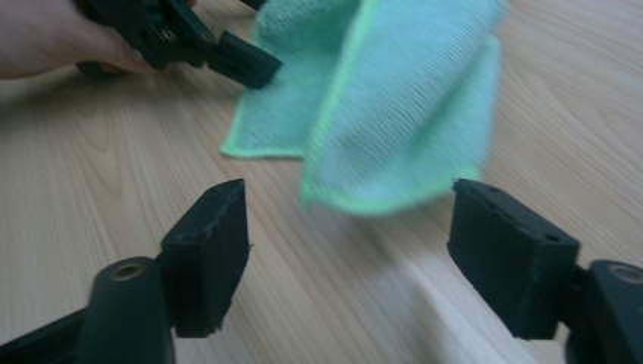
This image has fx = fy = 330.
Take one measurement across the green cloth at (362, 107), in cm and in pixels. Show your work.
True size ≈ 14.3 cm
Edges: (238, 107), (492, 107)
Apparent size = 492 − 238 = 254 px
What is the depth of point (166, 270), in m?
0.067
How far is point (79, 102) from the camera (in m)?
0.235
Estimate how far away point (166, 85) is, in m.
0.233
